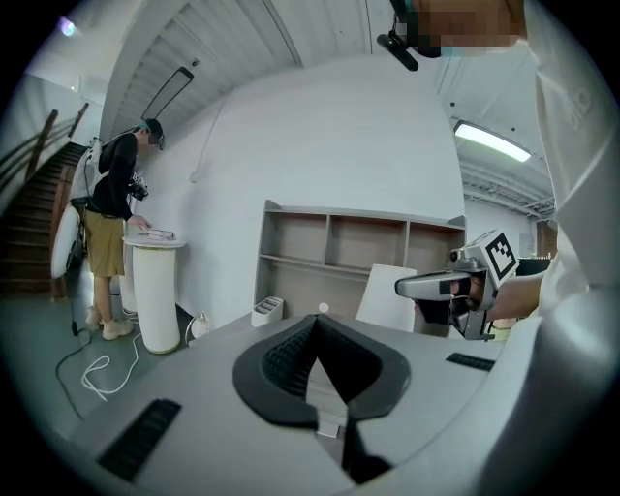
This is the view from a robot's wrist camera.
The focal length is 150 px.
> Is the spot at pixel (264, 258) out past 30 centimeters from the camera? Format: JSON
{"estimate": true}
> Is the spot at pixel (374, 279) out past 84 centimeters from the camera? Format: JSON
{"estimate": false}
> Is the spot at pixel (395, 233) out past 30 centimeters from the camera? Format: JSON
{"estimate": true}
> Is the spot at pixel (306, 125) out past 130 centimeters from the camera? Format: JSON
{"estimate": false}
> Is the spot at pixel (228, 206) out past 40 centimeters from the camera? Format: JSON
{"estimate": true}
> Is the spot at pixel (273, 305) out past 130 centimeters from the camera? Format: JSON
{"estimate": false}
